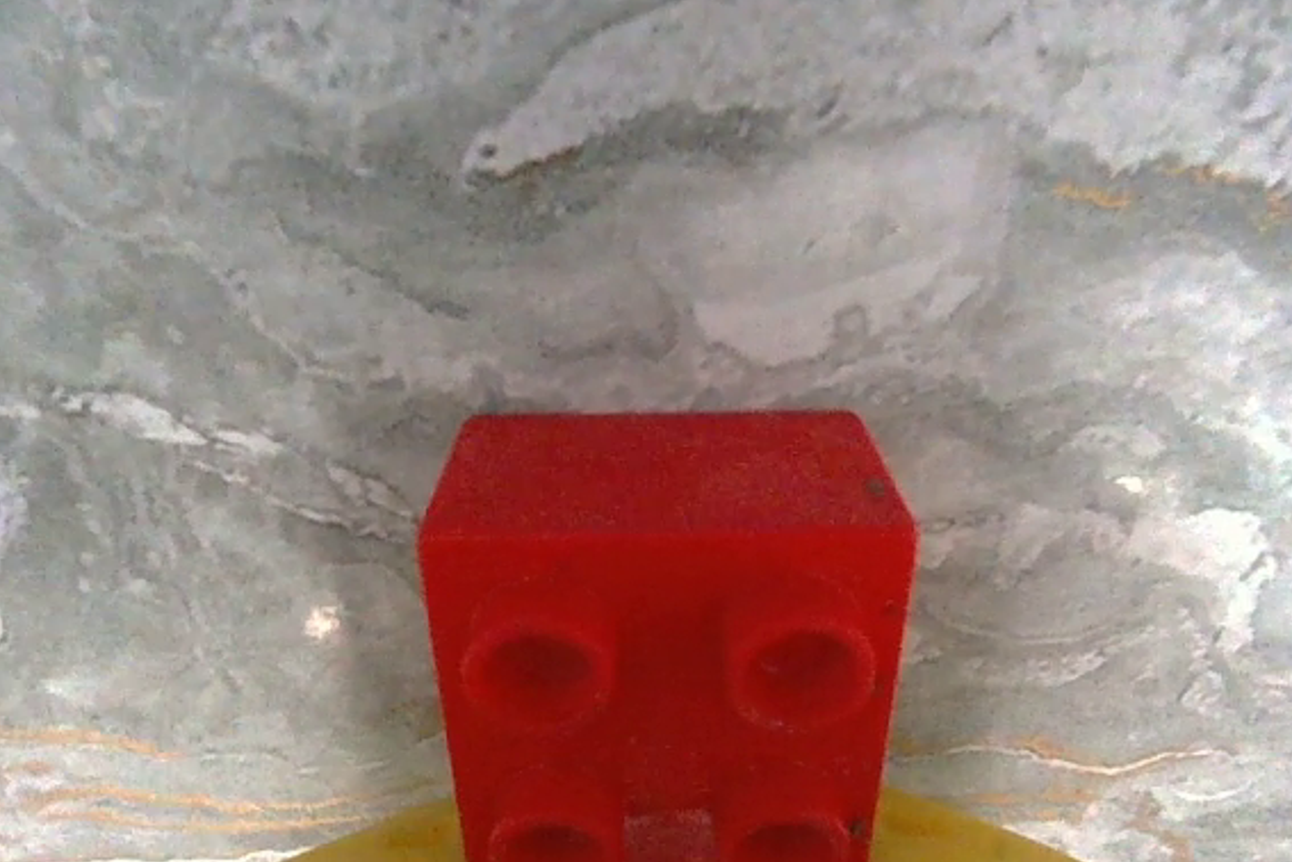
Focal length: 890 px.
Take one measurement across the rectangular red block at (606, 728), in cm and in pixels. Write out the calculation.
True size ≈ 3.2 cm
Opposite edges: (447, 728), (887, 728)
Apparent size = 887 − 447 = 440 px
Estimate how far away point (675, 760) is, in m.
0.07
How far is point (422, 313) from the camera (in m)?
0.07
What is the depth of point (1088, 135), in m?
0.06
